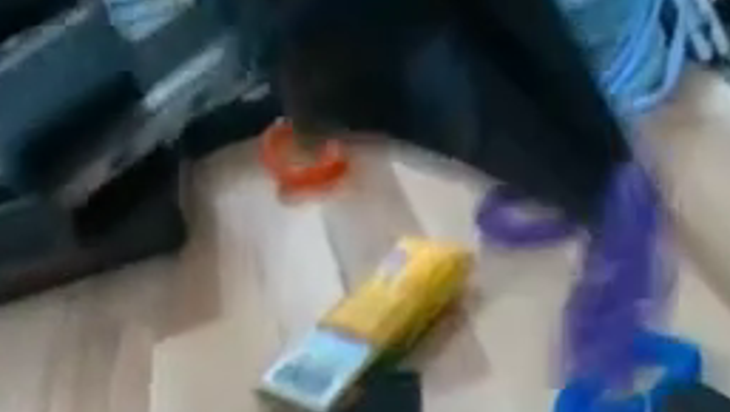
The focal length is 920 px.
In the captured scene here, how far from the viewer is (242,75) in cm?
20.4

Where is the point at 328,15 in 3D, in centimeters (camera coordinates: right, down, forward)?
(-0.7, -3.6, 18.0)

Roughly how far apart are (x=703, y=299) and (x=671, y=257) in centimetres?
3.3

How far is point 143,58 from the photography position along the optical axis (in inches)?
7.63

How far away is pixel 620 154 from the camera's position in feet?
0.608

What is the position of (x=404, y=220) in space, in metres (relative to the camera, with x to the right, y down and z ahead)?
(0.020, 0.007, 0.453)

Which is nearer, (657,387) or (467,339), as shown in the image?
(657,387)

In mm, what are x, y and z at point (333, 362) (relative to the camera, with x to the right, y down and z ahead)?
(-11, 59, 344)

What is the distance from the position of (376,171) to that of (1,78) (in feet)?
1.150

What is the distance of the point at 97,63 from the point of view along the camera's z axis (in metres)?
0.174

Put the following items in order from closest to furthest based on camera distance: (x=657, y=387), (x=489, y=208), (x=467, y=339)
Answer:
1. (x=657, y=387)
2. (x=467, y=339)
3. (x=489, y=208)

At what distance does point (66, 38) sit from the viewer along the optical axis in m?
0.174

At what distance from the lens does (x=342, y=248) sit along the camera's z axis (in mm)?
448

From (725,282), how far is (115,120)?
0.242 m

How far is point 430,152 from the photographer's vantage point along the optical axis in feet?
0.689

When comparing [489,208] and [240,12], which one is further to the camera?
[489,208]

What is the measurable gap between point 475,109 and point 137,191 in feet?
0.277

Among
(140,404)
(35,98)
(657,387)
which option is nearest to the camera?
(35,98)

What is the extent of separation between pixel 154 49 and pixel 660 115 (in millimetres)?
341

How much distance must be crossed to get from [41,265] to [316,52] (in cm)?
34.2

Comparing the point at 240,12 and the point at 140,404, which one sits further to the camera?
the point at 140,404

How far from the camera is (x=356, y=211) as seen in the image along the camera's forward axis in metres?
0.478

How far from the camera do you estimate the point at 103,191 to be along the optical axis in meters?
0.212
